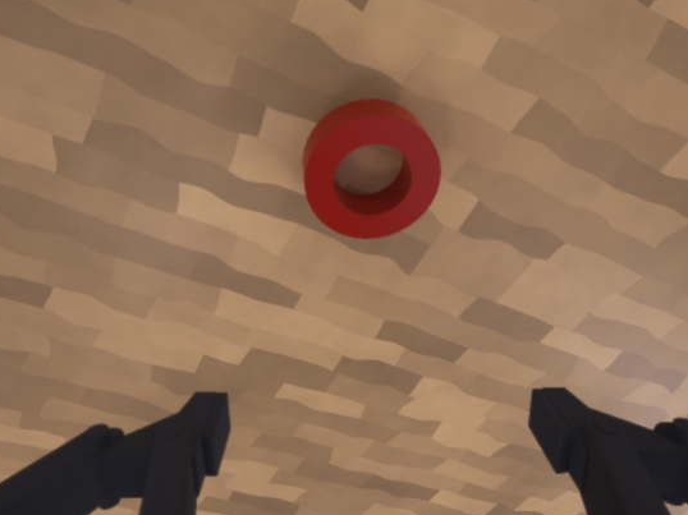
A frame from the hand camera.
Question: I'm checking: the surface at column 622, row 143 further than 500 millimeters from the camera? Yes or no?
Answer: No.

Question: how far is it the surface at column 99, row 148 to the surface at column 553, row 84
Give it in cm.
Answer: Approximately 18.9 centimeters.

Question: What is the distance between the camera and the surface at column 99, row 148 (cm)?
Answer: Approximately 21.1 centimeters.

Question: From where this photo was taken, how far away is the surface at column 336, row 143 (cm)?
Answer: Approximately 20.1 centimeters.

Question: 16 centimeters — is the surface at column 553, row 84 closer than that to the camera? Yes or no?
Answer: No.

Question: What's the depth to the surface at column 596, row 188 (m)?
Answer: Approximately 0.247 meters.

